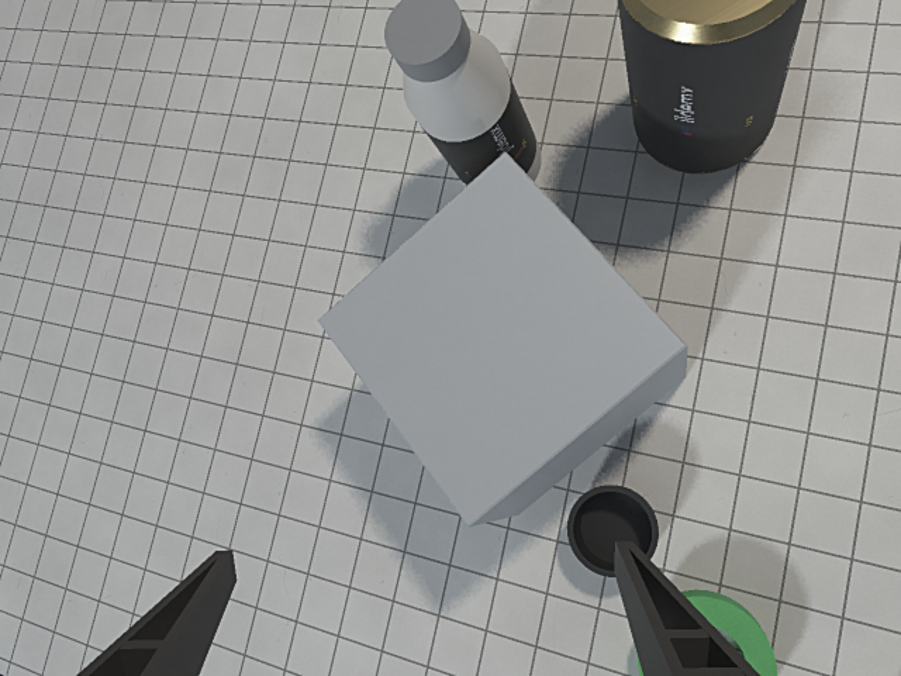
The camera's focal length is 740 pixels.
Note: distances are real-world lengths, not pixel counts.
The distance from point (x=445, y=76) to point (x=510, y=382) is 118 mm.
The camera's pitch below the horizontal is 70°.
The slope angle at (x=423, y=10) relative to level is 0°.
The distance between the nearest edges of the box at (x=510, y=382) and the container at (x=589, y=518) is 13 mm.
